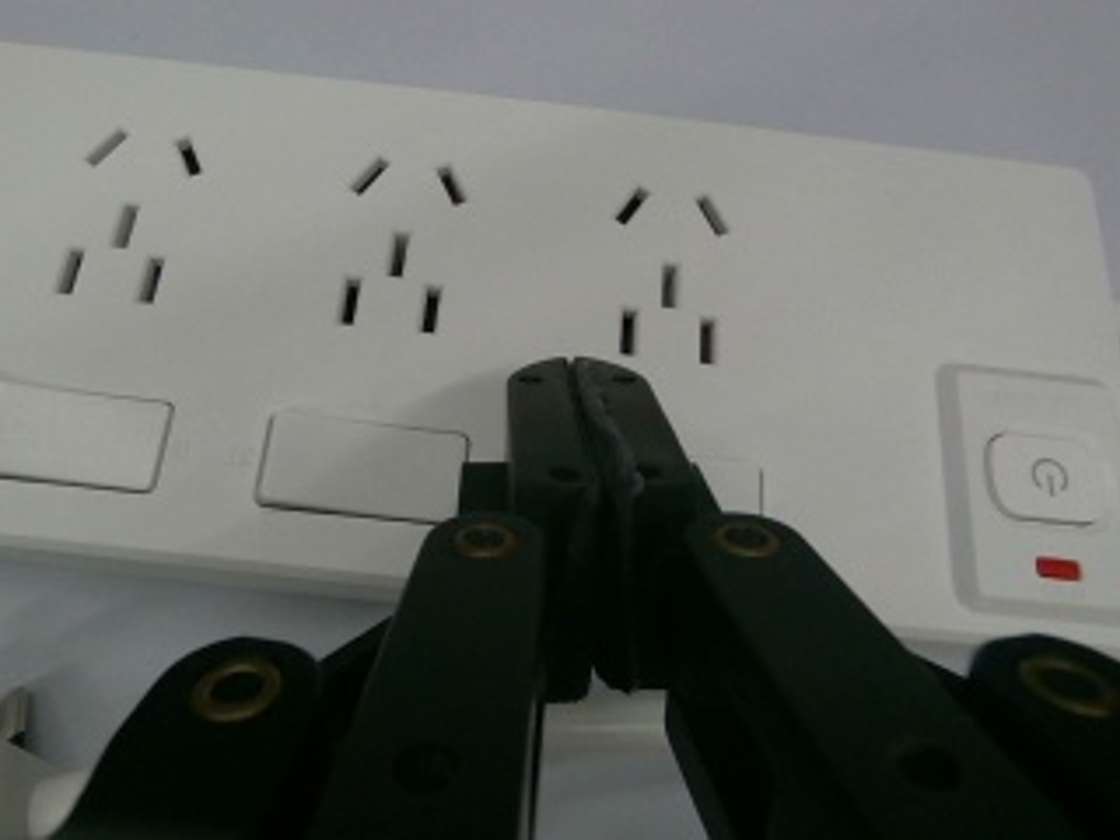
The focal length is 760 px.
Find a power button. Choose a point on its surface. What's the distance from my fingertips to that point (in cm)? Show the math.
Where the fingertips would meet: pixel (586, 434), depth ≈ 11.2 cm
Power button: pixel (1044, 477), depth ≈ 11.3 cm
Ahead = object depth - fingertip depth = 11.3 - 11.2 = 0.1 cm
Right of the fingertips ≈ 6.9 cm
Down from the fingertips ≈ 0.7 cm
Total distance = √(ahead² + right² + down²) = √(0.1² + 6.9² + 0.7²) = 6.9 cm
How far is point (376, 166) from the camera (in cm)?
12.9
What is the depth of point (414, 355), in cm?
11.7
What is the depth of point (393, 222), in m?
0.124
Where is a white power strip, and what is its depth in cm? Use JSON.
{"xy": [180, 288], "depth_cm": 11.8}
